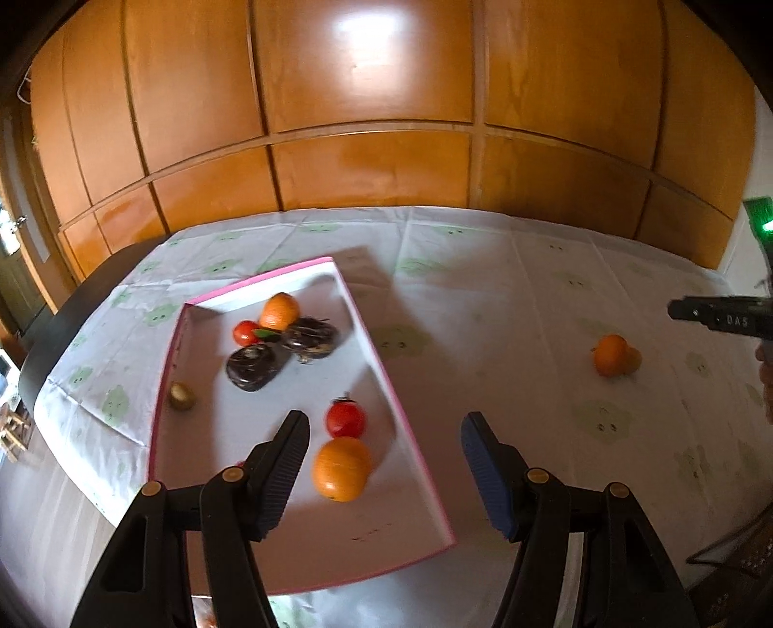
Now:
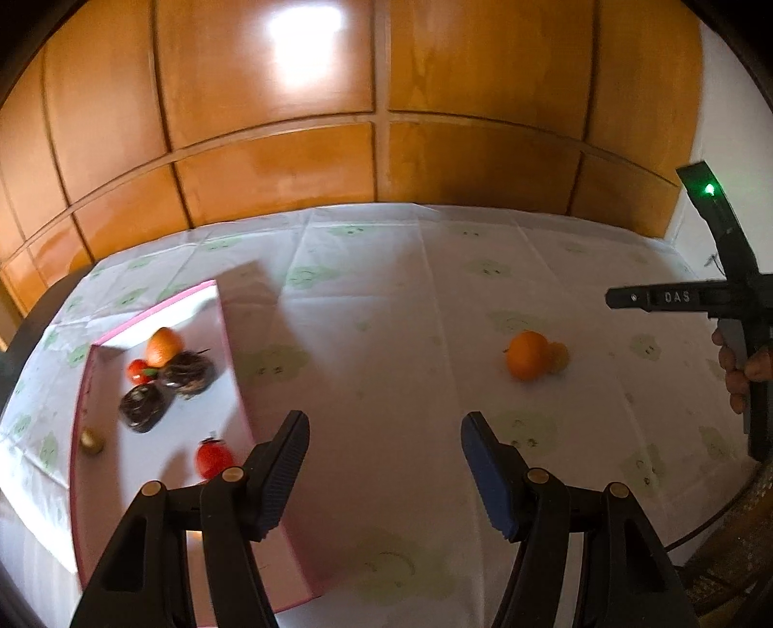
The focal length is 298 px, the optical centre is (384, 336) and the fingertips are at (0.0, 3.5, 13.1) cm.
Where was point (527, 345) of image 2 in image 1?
[613, 346]
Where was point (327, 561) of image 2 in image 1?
[454, 517]
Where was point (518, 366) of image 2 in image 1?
[605, 363]
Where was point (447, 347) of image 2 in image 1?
[547, 341]
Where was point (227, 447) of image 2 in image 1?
[362, 408]
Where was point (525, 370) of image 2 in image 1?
[610, 367]
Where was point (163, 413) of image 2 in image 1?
[276, 374]
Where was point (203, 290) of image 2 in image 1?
[318, 265]
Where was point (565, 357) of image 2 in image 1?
[639, 362]
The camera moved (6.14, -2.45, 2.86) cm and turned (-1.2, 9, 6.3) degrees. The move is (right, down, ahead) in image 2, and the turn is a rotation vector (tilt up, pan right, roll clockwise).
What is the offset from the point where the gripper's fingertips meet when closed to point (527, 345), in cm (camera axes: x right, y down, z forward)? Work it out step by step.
Match in image 1: (613, 346)
Lens distortion: too large to triangulate
Estimated depth ≈ 21.2 cm
Right of the camera ≈ 11.1 cm
Down from the camera ≈ 0.7 cm
From the fingertips = (right, down, depth) - fingertips = (11.1, 0.7, 21.2) - (0.0, 3.5, 13.1) = (11.1, -2.8, 8.1) cm
Would closing now pinch that exact spot? no
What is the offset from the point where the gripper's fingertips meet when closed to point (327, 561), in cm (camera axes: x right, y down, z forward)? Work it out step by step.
Match in image 1: (454, 517)
Lens distortion: too large to triangulate
Estimated depth ≈ 13.2 cm
Right of the camera ≈ -3.3 cm
Down from the camera ≈ 12.8 cm
From the fingertips = (right, down, depth) - fingertips = (-3.3, 12.8, 13.2) - (0.0, 3.5, 13.1) = (-3.3, 9.3, 0.1) cm
Would closing now pinch that exact spot? no
